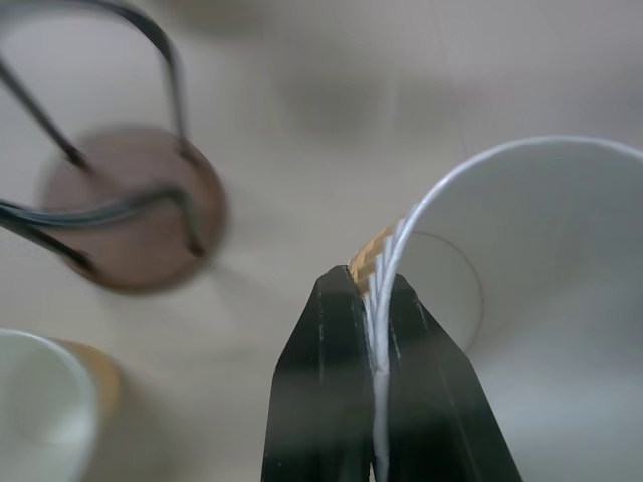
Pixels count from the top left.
Operator: Is the surface at <137, 164> more in the foreground than the surface at <389, 357>?
Options: No | Yes
Robot: No
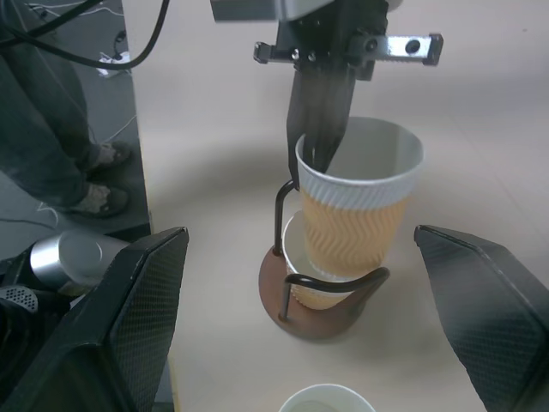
Operator: Is the surface at <106, 292> more in the foreground than the surface at <155, 129>?
Options: Yes | No
Robot: Yes
